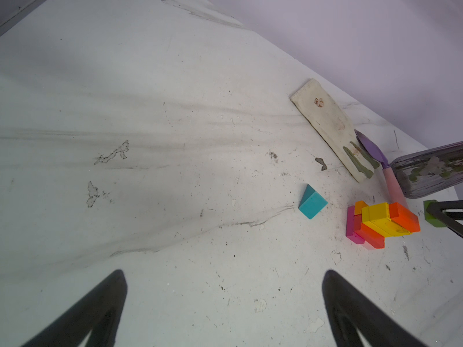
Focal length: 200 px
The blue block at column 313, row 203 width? Around 4.0 cm, I'd say.
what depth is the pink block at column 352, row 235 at Estimated at 35.1 cm.
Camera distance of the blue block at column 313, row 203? 33.3 cm.
